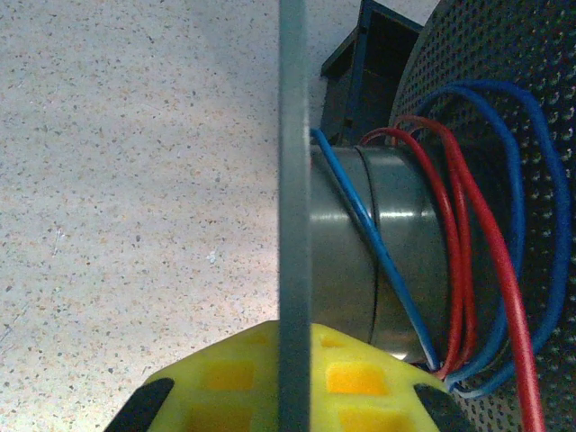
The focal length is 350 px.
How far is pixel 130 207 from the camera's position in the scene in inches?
11.54

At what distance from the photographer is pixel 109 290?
0.280m

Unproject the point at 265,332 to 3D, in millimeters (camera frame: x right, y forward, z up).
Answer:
(-5, 84, -28)

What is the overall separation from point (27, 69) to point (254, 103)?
0.188 meters

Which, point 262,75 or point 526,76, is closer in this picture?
point 526,76

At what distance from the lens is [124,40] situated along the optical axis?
308mm

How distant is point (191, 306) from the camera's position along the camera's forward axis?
300mm

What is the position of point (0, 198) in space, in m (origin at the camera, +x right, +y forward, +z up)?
(-0.217, 0.262, 0.013)

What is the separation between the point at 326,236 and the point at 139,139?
9.59 inches

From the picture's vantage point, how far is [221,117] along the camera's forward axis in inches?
13.03

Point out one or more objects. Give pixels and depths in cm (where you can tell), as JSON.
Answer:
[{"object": "red cable", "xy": [456, 262]}, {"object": "blue cable", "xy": [376, 245]}, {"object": "black perforated disc", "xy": [504, 72], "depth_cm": 12.4}]

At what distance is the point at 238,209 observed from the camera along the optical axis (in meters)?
0.326

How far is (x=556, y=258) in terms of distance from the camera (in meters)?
0.102

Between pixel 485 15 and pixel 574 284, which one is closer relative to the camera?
pixel 574 284

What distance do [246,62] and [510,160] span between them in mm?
291

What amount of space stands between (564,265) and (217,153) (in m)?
0.277

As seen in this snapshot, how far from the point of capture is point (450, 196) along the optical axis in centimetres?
12.5

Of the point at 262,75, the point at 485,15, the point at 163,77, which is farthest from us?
the point at 262,75
